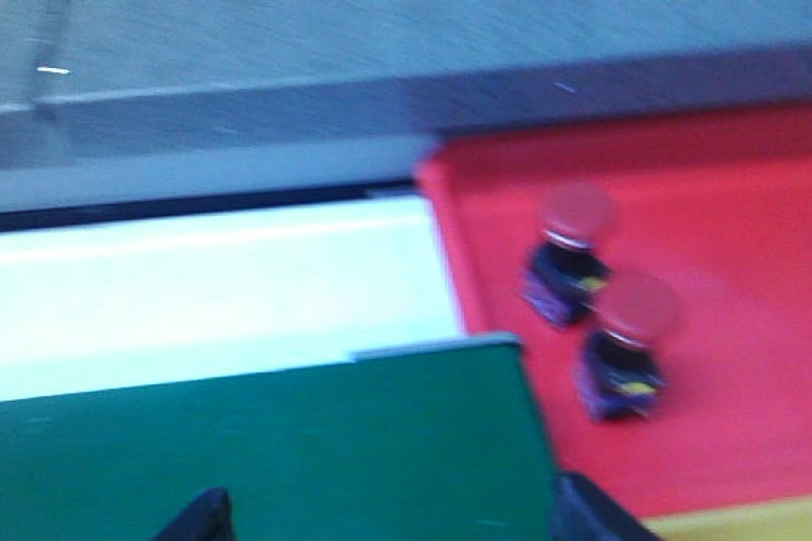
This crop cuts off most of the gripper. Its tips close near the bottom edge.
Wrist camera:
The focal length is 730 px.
[request] How far are the fingers' ends from the red button at pixel (641, 309)?
[reply] 10 inches from the fingertips.
[request] Check the distance from my fingertips to the red tray at pixel (738, 200).
[reply] I estimate 17 inches.
